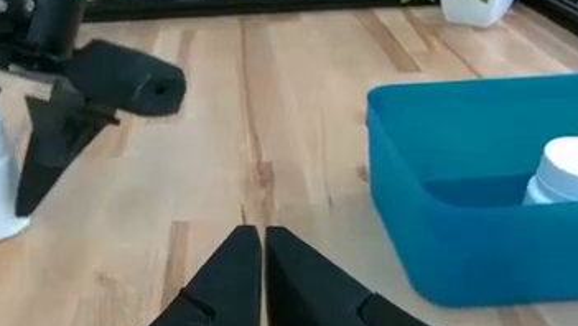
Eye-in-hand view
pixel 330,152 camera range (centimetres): 40
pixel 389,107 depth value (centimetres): 36
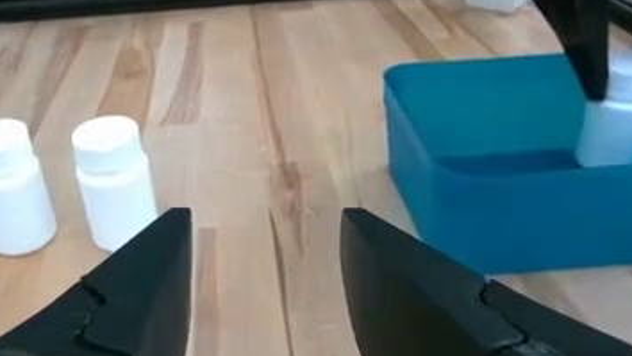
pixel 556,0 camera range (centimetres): 36
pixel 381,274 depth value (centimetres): 9
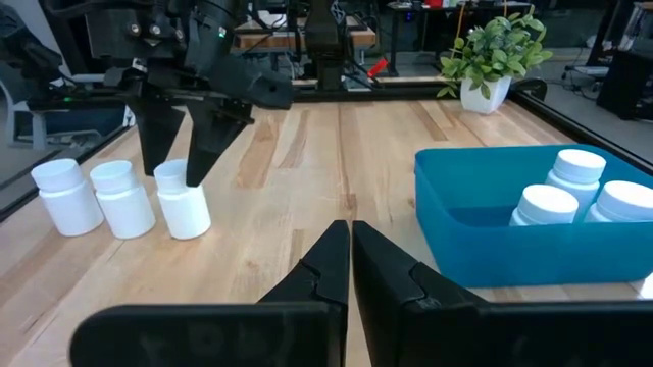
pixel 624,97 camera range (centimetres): 274
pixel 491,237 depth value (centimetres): 24
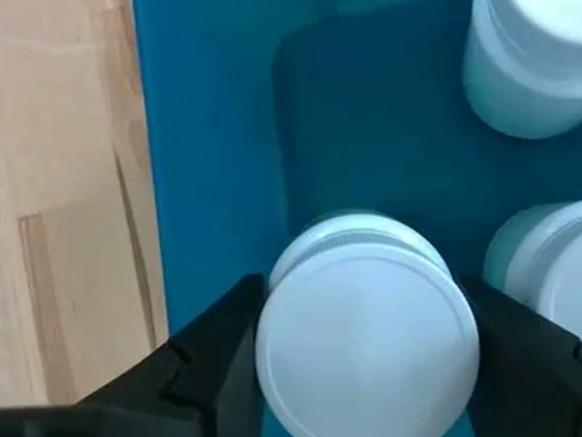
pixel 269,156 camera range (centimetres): 17
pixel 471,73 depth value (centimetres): 13
